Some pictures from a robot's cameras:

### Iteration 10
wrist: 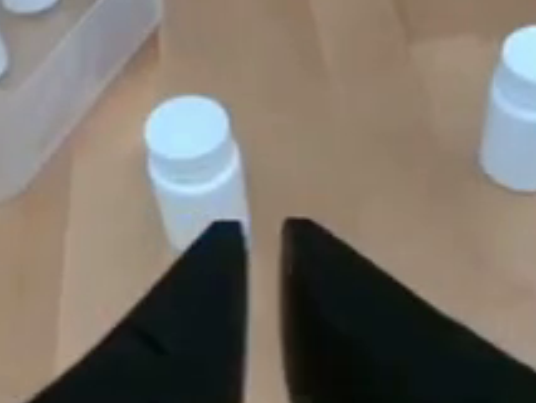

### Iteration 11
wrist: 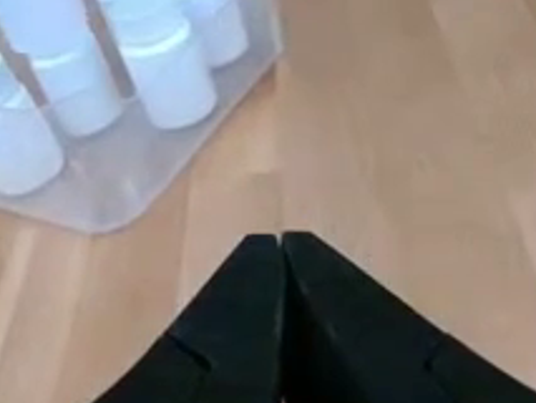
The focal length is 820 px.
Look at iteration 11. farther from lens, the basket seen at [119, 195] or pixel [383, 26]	pixel [383, 26]
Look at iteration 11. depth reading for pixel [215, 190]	40.1 cm
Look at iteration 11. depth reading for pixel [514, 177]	35.4 cm
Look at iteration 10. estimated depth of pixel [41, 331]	36.3 cm
